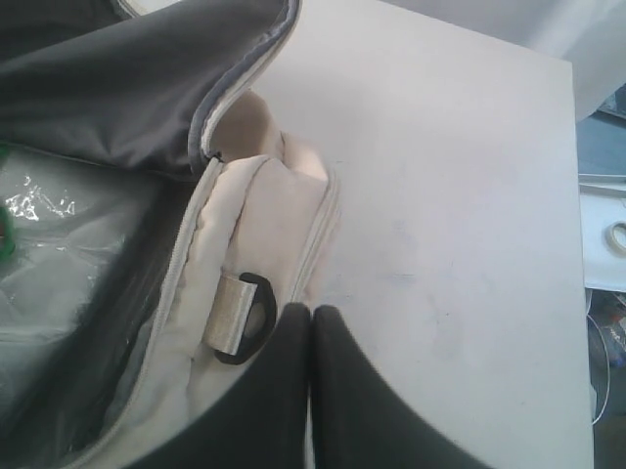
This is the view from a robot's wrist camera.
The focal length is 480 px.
Need depth of pixel (548, 94) from the camera. Use centimetres. Leave out the unit. 61.8
Estimate the camera's range to pixel (64, 392). Use centimetres. Leave out the unit. 31.0
Can you tell how far pixel (52, 149) is from the camera (centimetres)? Leave out the unit. 33.5
